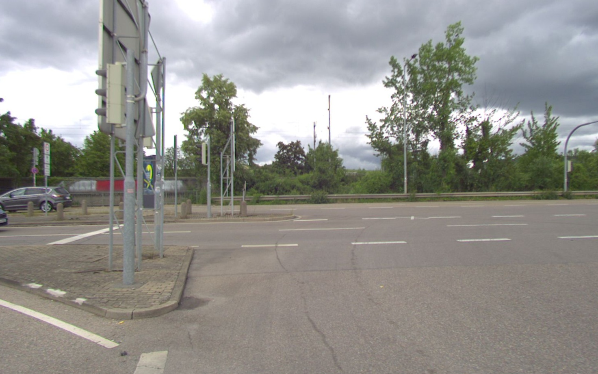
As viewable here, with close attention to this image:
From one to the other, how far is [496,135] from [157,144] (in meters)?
32.8

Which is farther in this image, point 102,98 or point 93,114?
point 102,98

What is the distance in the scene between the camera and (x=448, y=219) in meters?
15.8

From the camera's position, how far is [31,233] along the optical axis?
13.1 metres

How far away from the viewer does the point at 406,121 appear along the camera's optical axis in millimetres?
34982

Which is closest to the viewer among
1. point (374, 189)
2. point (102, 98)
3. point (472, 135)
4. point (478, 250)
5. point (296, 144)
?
point (102, 98)

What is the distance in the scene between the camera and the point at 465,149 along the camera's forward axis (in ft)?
118

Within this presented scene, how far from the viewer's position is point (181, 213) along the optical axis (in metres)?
17.9

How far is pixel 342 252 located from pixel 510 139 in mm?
34117

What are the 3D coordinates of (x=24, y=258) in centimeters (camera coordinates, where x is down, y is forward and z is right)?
(131, 764, -520)

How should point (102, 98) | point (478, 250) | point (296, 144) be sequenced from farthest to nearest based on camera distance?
point (296, 144), point (478, 250), point (102, 98)

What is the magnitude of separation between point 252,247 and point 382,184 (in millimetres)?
25503

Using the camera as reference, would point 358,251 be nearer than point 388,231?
Yes

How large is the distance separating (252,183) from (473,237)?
81.8 feet

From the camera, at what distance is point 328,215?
18.4 meters

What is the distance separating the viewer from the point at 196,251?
370 inches

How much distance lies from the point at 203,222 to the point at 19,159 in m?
27.8

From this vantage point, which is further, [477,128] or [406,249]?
[477,128]

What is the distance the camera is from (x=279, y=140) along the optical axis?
50.9 m

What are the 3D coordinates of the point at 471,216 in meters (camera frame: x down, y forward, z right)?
(1.20, 16.88, 7.16)

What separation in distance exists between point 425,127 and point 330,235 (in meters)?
26.0

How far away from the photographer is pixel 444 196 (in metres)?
33.3

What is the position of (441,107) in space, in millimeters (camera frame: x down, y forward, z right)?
(-6488, 34301, 12025)
